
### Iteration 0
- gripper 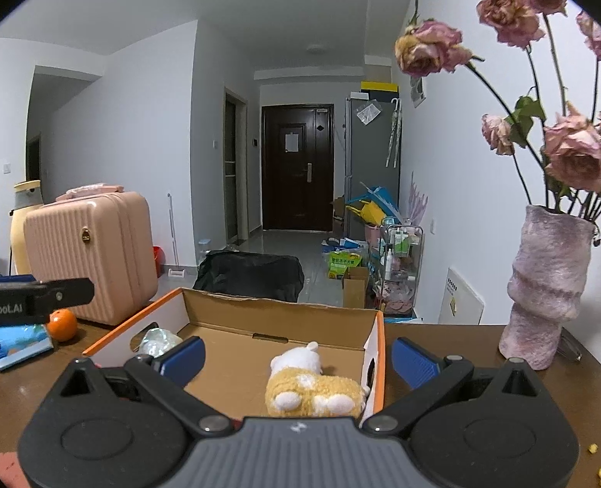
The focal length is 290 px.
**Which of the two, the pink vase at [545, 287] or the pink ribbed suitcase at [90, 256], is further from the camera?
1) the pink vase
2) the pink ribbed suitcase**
2

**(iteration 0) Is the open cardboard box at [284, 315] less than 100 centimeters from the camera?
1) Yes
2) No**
1

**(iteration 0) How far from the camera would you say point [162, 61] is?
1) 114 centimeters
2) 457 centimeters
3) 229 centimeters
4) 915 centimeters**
3


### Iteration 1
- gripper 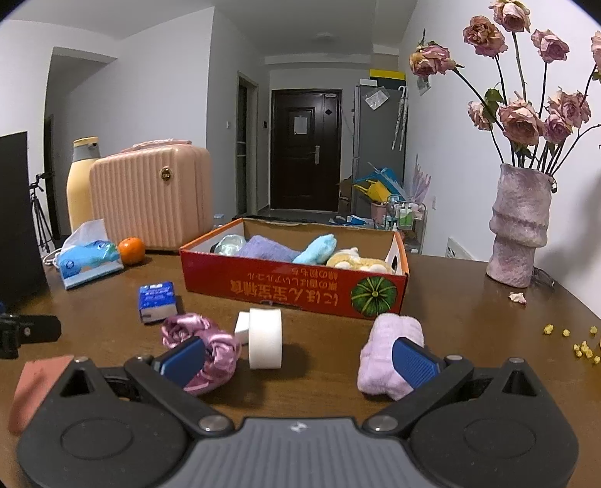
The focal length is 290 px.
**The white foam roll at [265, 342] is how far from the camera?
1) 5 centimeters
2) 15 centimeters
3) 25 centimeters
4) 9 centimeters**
3

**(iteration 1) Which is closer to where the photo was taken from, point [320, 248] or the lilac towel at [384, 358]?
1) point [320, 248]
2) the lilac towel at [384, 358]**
2


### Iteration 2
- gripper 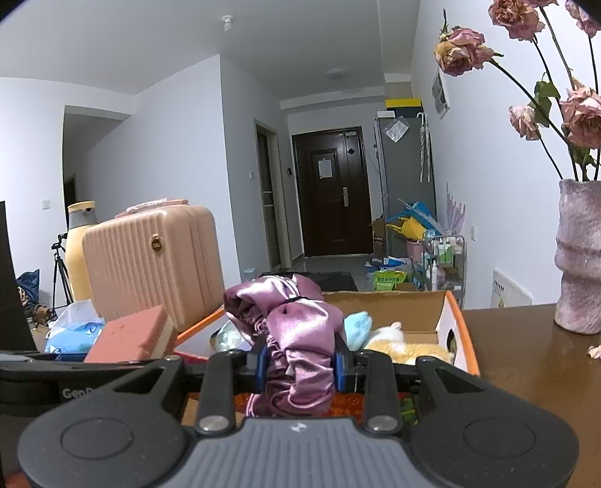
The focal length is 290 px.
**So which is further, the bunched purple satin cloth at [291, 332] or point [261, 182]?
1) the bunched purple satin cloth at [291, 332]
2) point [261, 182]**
2

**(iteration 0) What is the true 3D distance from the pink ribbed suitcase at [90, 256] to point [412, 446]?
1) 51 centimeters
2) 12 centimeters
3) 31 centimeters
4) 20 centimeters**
1

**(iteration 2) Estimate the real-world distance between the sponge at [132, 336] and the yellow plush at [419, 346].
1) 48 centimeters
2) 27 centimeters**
2


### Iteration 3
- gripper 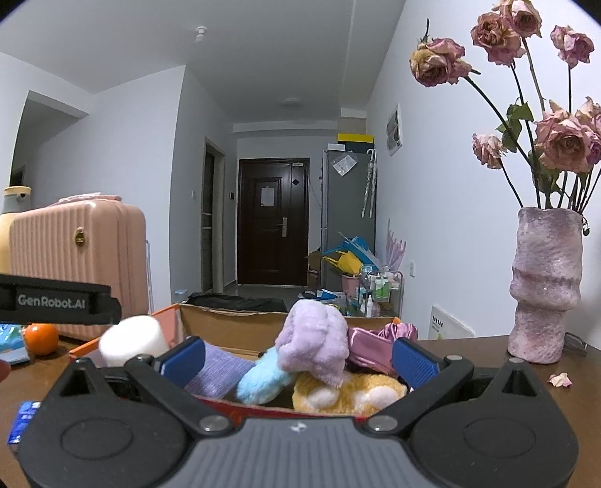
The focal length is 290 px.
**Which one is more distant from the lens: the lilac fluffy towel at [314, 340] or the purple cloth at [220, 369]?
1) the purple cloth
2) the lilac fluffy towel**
1

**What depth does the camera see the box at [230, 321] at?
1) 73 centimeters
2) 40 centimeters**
2

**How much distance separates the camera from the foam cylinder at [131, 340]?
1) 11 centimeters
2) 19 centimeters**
2

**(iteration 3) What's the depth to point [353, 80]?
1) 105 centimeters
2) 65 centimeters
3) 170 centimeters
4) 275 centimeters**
4

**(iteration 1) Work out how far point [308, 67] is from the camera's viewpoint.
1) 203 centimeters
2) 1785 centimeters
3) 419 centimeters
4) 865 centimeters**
3

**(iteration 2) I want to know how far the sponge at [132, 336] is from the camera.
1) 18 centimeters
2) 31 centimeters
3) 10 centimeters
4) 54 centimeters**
1

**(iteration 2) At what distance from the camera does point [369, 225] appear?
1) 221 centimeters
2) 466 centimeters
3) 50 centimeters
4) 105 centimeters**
2

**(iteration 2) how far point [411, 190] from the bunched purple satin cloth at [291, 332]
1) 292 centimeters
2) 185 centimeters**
1

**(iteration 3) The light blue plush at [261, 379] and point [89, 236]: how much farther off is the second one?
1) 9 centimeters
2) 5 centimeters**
1

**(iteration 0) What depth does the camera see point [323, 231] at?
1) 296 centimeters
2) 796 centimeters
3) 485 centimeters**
3

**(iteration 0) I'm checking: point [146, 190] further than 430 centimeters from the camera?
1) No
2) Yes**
1

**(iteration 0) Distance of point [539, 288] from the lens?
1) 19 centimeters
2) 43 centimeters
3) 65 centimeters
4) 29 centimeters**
4

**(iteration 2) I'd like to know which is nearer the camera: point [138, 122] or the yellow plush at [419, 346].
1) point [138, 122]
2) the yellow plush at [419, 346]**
2

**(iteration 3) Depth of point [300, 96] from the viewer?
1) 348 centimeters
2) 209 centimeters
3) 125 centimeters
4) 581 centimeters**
1

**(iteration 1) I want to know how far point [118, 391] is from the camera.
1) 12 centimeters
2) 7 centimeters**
2

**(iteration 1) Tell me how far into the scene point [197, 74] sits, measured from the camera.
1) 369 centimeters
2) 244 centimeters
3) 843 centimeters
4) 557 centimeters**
2

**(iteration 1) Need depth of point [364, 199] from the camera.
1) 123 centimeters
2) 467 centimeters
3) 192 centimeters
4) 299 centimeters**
4

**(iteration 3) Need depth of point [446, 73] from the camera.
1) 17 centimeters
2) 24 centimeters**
2

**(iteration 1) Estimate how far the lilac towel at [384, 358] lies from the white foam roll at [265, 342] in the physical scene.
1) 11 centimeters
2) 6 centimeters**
1

